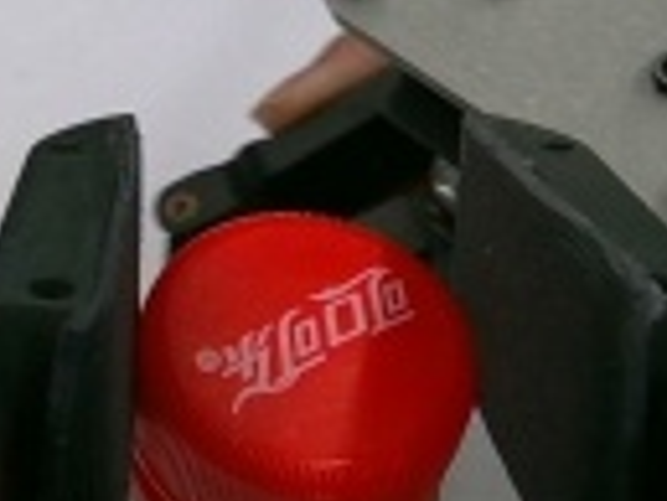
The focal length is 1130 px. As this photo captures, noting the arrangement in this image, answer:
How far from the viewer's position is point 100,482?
0.083 metres

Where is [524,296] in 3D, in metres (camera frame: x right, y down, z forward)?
(0.016, 0.004, 0.101)

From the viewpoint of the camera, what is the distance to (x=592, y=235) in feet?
0.296

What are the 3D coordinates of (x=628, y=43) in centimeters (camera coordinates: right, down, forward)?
(4.0, -2.8, 15.7)

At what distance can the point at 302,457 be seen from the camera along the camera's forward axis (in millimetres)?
93

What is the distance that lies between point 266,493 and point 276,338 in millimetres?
14

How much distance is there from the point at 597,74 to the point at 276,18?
0.285 m

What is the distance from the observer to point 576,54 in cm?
15.7

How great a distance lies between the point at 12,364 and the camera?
0.078m

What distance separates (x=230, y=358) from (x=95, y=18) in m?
0.335

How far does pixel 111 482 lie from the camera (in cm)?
8.6

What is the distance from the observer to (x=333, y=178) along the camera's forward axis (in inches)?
7.38

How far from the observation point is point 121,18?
0.412m

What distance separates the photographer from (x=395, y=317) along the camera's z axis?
10.3cm

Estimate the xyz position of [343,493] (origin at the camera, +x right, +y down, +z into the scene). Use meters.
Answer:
(0.001, 0.020, 0.093)
